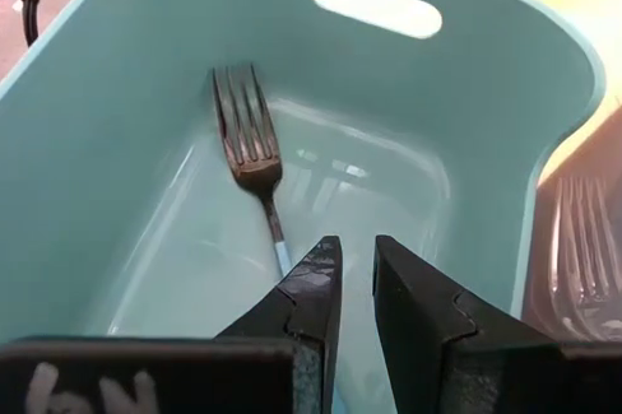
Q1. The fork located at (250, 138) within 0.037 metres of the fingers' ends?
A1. no

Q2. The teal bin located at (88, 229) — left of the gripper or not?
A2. yes

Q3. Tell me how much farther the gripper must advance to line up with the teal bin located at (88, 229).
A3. 1.8 centimetres in the pointing direction.

